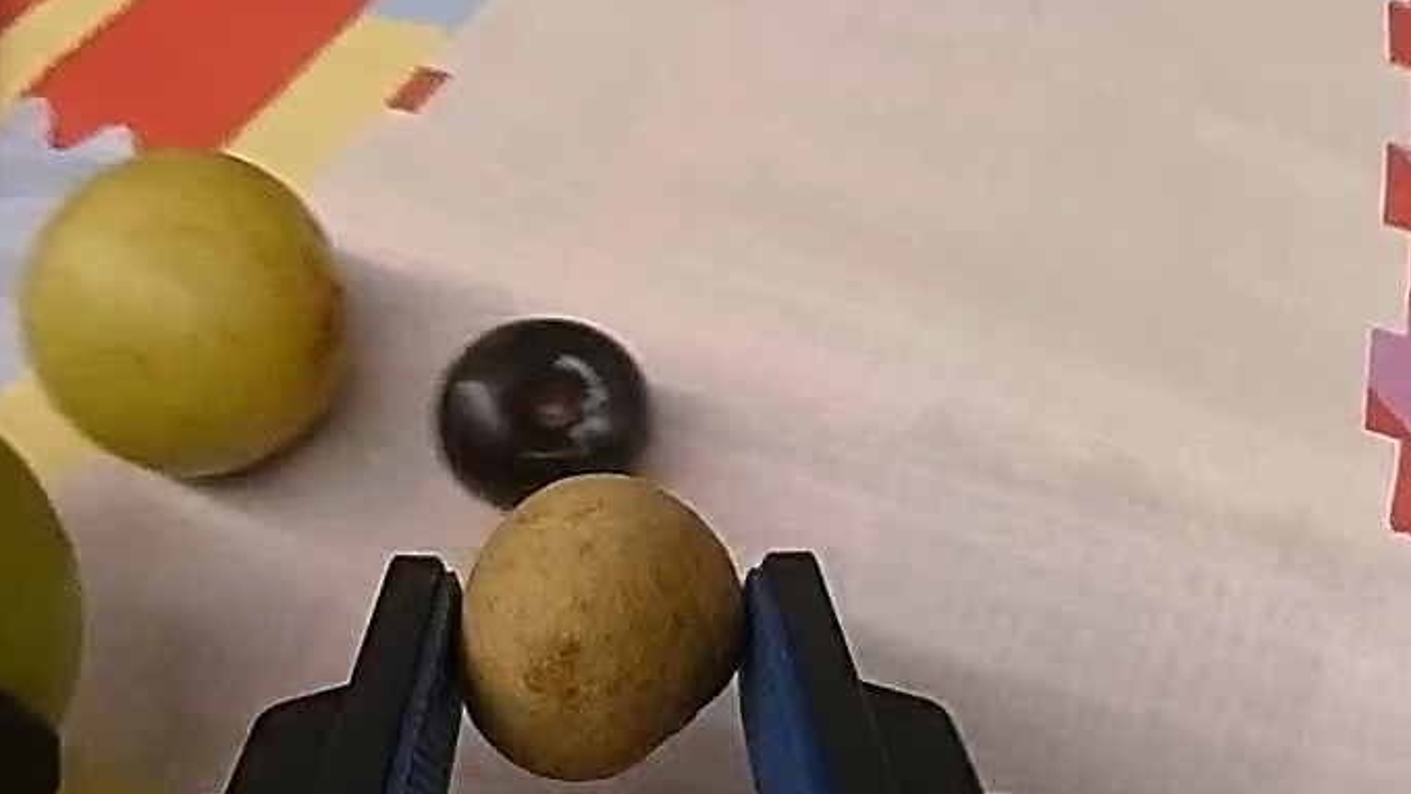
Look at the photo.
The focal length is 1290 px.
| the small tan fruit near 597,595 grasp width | 2.6 cm |
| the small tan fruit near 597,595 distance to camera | 10.4 cm |
